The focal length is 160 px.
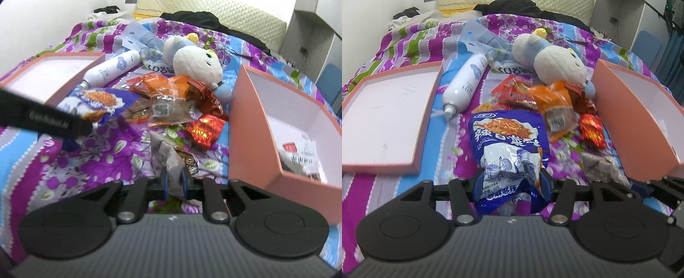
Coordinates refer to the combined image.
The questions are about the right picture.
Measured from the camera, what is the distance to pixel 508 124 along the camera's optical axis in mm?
215

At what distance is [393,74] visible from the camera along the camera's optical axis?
38.1 cm

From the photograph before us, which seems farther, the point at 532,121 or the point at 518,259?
the point at 532,121

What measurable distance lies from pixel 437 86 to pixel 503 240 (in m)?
0.390

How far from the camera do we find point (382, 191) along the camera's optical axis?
0.174 m

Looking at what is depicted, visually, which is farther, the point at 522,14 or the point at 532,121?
the point at 522,14

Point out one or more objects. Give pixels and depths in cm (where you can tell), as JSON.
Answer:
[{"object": "clear bag", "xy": [483, 40]}, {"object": "blue snack packet", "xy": [509, 136], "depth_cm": 19.6}, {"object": "white spray bottle", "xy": [465, 86], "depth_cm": 30.4}, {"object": "pink box lid", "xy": [384, 120], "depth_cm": 27.3}, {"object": "plush toy", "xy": [555, 61], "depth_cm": 31.7}]

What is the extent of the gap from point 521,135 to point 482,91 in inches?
8.27

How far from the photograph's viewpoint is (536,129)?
22.0cm

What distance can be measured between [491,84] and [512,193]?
314 mm

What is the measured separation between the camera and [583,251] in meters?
0.039

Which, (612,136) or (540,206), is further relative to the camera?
(612,136)

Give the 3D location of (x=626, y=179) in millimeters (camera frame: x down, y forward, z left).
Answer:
(59, 159, -145)

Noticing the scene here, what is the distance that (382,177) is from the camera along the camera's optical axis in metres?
0.190

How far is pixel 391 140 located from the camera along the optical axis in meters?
0.241

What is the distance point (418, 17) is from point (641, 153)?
4.363 ft

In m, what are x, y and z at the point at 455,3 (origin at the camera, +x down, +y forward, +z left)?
(-1.444, 1.232, 0.630)

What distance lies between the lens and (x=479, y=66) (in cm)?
37.2
